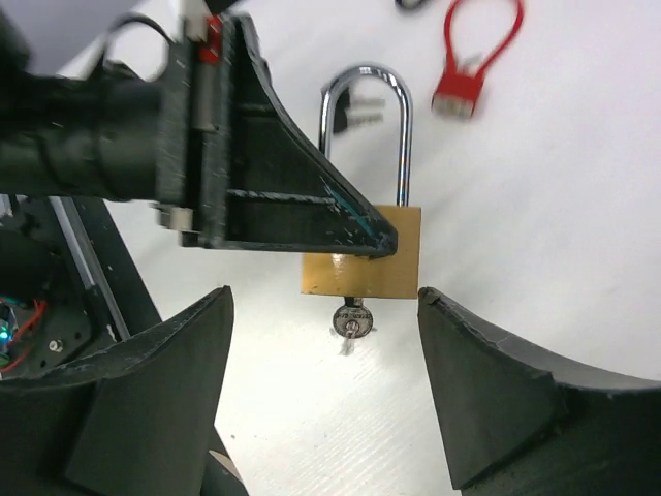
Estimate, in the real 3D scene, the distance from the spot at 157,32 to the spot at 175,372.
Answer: roughly 48.9 cm
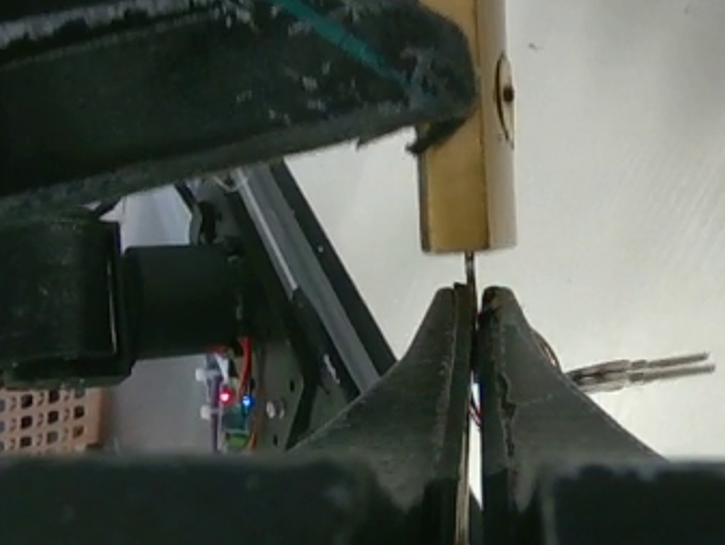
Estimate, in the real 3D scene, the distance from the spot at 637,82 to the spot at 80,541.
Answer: roughly 21.2 cm
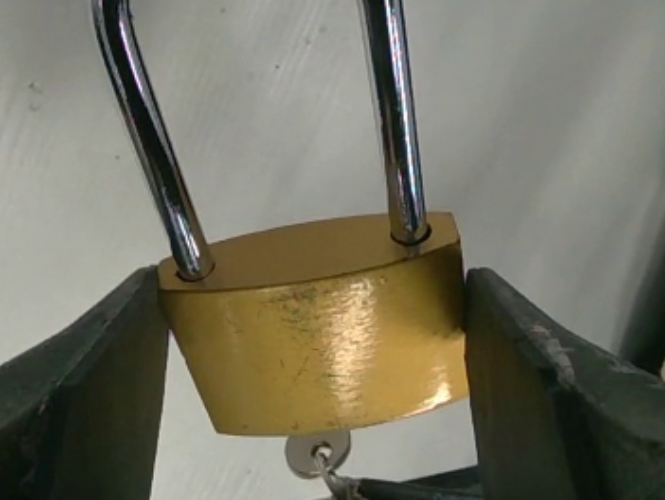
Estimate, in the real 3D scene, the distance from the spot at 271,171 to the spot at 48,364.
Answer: roughly 16.7 cm
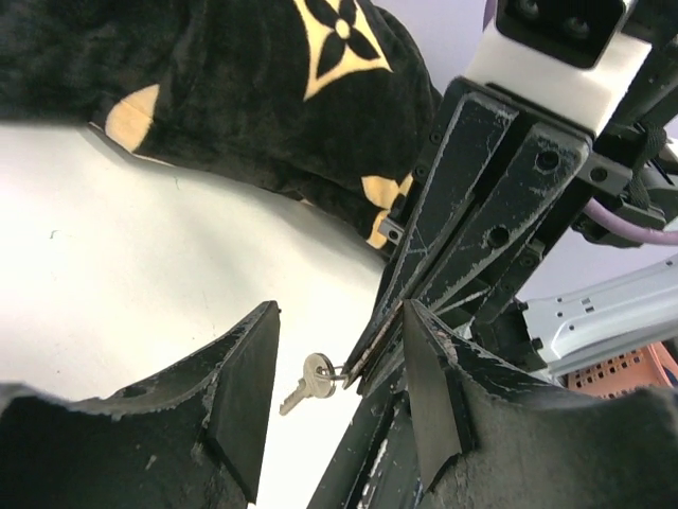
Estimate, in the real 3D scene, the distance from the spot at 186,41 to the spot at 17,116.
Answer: roughly 15.2 cm
